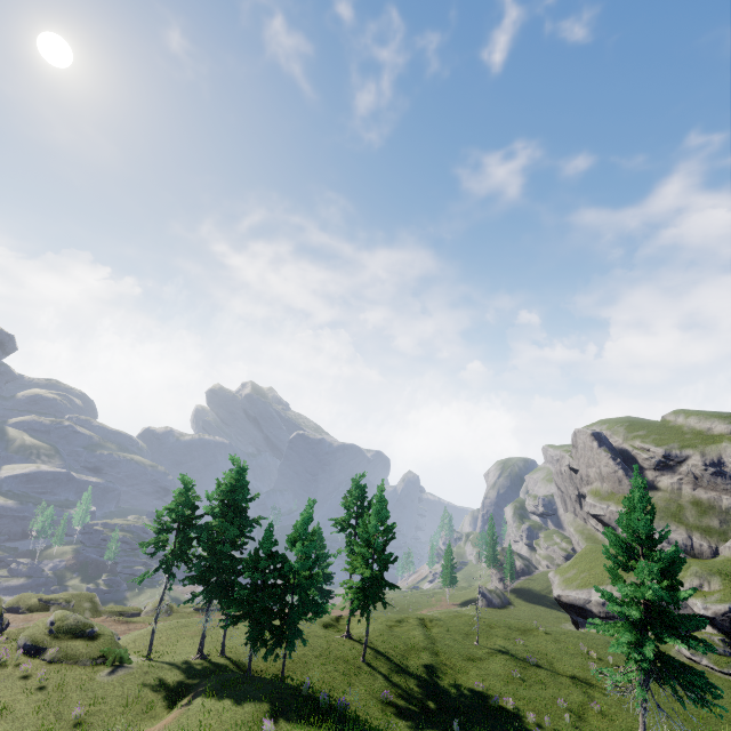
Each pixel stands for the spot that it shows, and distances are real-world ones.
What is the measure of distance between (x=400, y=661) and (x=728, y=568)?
4053 cm

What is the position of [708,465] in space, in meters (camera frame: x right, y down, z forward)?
(53.94, 15.71, 57.44)

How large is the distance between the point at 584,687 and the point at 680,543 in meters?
36.6

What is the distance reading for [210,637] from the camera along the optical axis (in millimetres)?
30781

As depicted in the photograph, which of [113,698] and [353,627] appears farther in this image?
[353,627]

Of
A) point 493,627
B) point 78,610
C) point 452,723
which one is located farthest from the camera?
point 78,610

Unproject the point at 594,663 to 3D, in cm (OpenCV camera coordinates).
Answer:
(2000, 2599, 3192)

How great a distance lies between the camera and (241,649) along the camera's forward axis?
2811 cm

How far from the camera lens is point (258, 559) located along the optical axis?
24.5 meters

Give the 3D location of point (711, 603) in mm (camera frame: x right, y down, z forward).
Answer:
(35213, 24271, 37250)

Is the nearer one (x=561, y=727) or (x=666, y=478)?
(x=561, y=727)

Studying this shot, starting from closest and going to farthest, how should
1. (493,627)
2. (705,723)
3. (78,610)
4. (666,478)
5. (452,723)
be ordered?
(452,723) < (705,723) < (493,627) < (78,610) < (666,478)

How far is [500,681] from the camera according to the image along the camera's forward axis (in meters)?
28.1

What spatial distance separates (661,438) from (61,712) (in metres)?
84.2

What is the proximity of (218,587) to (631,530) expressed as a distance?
88.3ft

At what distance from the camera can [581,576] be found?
4934cm

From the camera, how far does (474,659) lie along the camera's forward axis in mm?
31078

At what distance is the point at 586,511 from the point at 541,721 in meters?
55.3

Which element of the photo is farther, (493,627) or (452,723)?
(493,627)

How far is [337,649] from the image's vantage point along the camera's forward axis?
29578mm

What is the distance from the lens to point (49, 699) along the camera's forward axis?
63.5 feet

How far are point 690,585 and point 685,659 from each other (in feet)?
29.7

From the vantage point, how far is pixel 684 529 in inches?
2105
